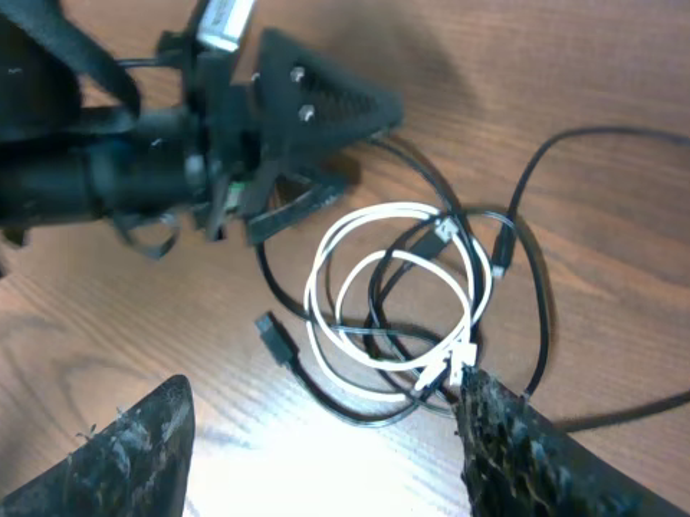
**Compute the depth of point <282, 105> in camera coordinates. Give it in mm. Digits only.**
200

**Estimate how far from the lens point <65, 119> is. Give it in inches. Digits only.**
7.4

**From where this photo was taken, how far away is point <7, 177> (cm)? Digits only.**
19.3

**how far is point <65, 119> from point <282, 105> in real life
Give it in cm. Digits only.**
9.1

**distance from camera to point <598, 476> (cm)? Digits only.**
6.3

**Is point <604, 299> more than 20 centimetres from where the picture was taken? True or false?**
true

